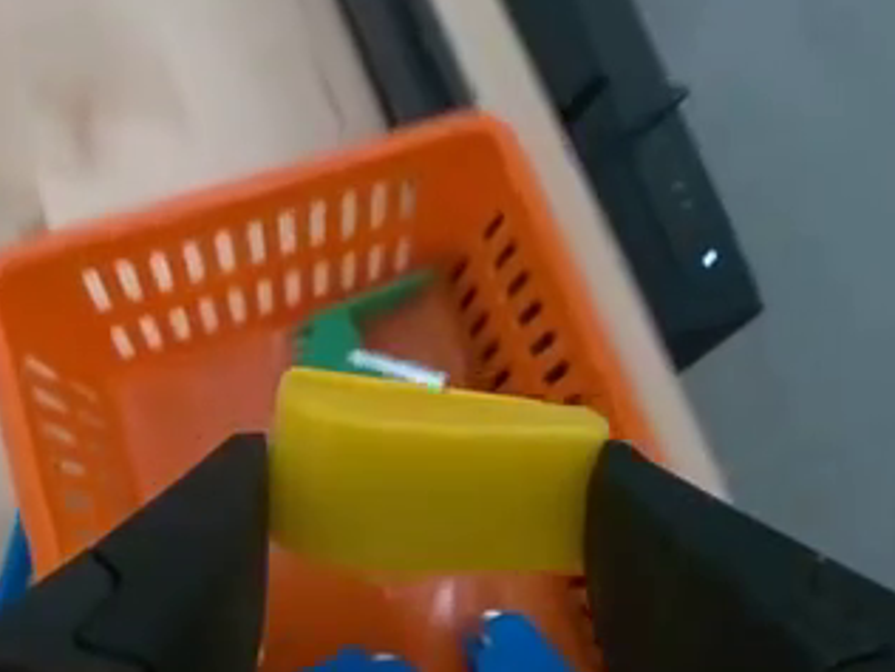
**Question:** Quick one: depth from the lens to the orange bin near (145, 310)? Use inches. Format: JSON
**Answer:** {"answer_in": 8.1}

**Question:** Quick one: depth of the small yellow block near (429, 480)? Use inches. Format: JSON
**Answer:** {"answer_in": 3.8}

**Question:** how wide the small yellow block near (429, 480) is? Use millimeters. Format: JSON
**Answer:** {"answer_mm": 19}

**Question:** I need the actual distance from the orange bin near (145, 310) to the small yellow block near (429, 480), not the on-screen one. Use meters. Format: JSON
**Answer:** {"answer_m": 0.124}

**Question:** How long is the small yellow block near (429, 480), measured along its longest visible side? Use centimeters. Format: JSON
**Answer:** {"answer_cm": 3.4}

